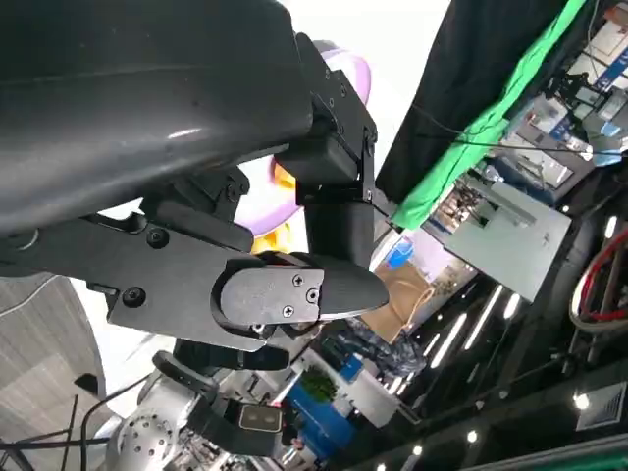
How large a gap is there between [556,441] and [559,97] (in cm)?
279.1

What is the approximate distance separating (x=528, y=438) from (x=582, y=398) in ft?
2.584

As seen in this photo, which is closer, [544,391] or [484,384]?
[544,391]

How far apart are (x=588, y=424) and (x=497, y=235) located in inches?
75.55

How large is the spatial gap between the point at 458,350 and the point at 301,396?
90.70 inches

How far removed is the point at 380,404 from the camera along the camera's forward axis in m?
5.325

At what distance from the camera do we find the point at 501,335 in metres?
4.626

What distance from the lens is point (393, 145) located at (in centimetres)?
99.7

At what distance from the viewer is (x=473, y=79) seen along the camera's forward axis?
79.3 cm

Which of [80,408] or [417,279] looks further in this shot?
[80,408]

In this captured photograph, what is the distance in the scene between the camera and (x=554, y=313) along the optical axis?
406.0 centimetres

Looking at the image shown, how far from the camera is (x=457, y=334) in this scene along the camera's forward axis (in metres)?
5.395

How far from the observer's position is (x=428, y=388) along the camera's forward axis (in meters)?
5.298

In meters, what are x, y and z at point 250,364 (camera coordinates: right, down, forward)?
(-0.065, 0.121, 0.365)

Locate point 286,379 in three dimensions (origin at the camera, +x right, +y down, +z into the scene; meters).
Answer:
(-0.353, 1.516, 4.098)

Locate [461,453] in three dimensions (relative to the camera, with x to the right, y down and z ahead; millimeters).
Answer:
(1380, 2112, 3710)

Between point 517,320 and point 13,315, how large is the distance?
4762mm

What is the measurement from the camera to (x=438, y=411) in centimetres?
471.5

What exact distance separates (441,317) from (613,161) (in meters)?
5.049

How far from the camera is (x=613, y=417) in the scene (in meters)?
2.364

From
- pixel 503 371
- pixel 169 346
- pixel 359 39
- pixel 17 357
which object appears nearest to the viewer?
pixel 359 39

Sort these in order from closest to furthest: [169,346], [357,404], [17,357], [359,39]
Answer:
[359,39] → [169,346] → [17,357] → [357,404]
